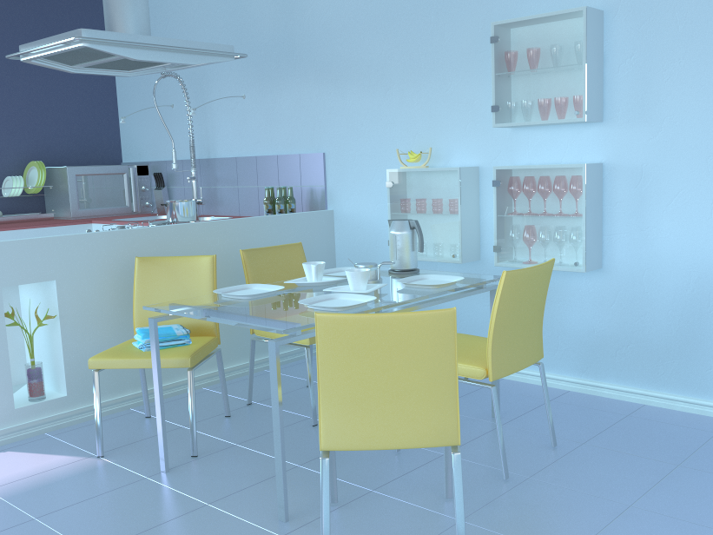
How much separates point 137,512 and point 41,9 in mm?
4103

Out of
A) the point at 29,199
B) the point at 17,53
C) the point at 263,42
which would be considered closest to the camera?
the point at 17,53

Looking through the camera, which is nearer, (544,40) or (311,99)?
(544,40)

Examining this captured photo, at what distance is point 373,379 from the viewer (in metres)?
1.91

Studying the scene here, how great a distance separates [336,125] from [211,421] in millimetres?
1821

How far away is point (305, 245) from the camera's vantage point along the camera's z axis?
4.23 m

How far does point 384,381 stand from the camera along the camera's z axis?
1.91m

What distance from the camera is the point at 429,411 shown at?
193 centimetres

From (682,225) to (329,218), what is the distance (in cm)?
197

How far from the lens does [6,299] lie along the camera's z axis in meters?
3.44

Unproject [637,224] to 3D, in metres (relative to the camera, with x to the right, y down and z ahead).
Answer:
(1.17, -0.18, 3.15)

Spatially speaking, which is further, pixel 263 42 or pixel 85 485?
pixel 263 42

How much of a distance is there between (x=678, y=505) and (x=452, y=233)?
1.69 meters

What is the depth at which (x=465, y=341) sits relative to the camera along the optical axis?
2.87 metres

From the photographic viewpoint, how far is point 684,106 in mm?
2966

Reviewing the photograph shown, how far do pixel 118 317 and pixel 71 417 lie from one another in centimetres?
46

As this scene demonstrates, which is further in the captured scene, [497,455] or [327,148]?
[327,148]

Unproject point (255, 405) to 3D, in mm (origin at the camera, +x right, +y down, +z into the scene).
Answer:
(-450, 617, 3464)

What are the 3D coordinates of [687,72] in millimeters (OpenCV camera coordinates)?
(1284, -757, 2945)

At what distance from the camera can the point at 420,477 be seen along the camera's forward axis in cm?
258

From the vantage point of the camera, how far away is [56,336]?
10.8 ft

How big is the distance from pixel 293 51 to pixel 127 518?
9.45ft

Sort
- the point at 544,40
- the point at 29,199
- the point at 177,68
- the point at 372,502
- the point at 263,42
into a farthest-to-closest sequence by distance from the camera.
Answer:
1. the point at 29,199
2. the point at 263,42
3. the point at 177,68
4. the point at 544,40
5. the point at 372,502
